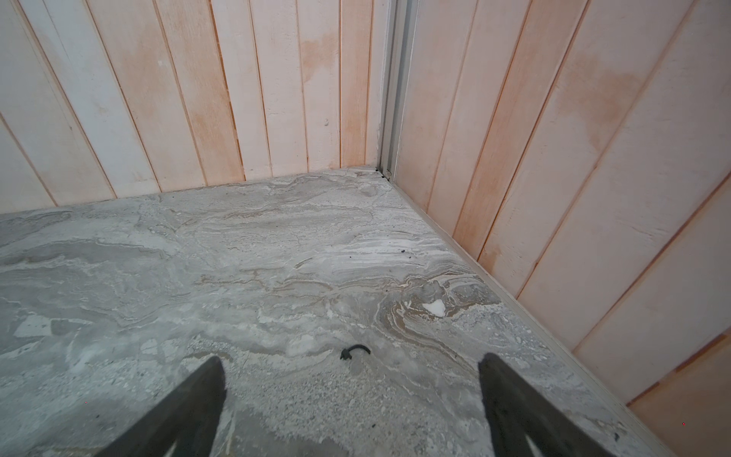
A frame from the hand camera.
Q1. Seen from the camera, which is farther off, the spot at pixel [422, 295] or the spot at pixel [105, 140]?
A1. The spot at pixel [105, 140].

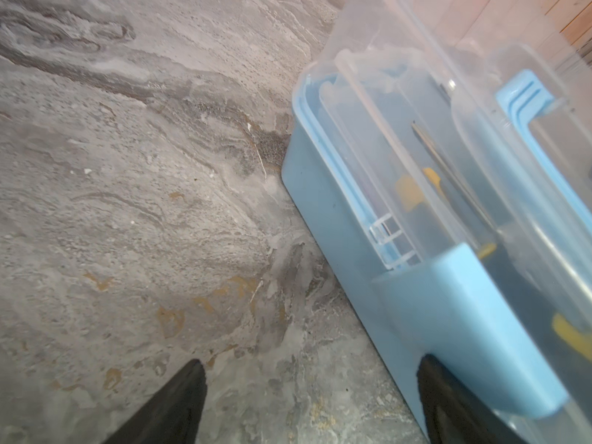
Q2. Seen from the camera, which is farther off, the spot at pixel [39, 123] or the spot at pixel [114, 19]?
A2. The spot at pixel [114, 19].

